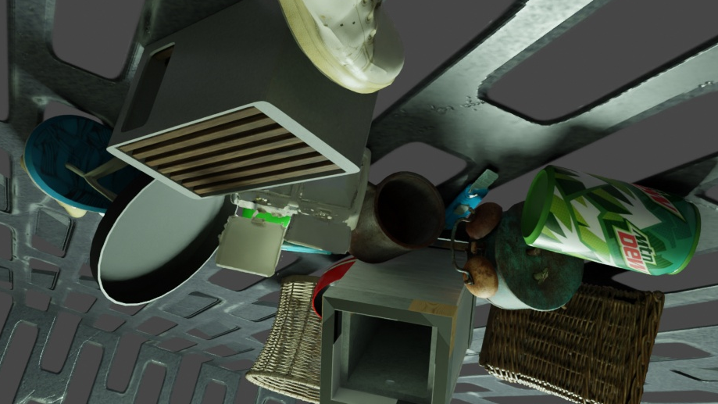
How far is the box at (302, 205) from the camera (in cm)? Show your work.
Endpoints: (216, 248), (364, 197)
Real size: about 16.4 cm
Apparent size = sqrt((364 - 216)^2 + (248 - 197)^2) = 157 px
Focal length: about 720 px
Depth = focal length * real size / apparent size = 720 * 16.4 / 157 = 75.2 cm
